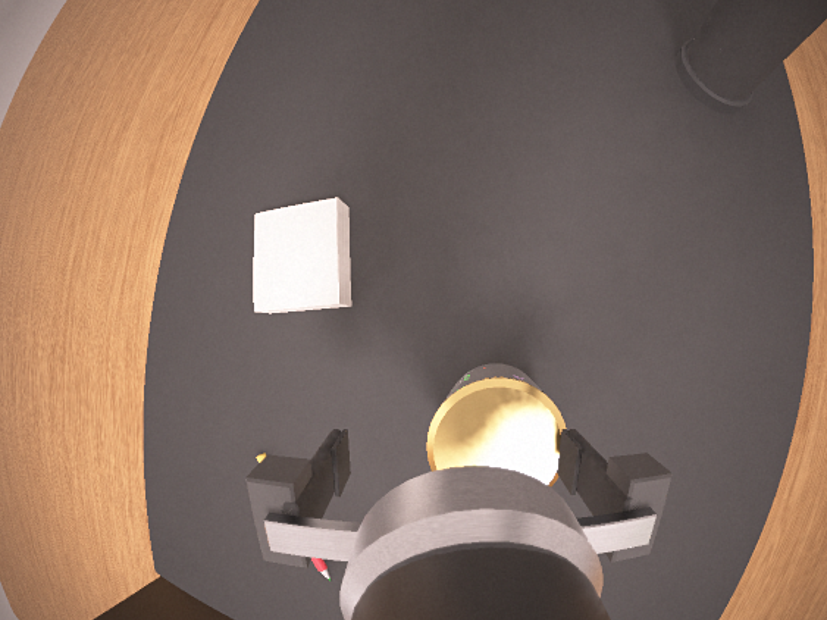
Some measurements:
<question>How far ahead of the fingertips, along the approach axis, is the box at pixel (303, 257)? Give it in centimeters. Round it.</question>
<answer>I'd say 13 centimeters.</answer>
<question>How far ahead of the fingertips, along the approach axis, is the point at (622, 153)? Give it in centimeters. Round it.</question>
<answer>I'd say 13 centimeters.</answer>
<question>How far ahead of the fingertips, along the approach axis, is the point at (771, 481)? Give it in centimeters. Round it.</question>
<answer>I'd say 7 centimeters.</answer>
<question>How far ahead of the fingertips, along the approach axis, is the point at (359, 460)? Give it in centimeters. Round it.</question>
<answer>I'd say 13 centimeters.</answer>
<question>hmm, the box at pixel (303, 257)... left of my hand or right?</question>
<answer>Left for the box at pixel (303, 257).</answer>
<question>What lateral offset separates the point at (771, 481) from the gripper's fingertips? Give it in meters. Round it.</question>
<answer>I'd say 0.32 meters right.</answer>
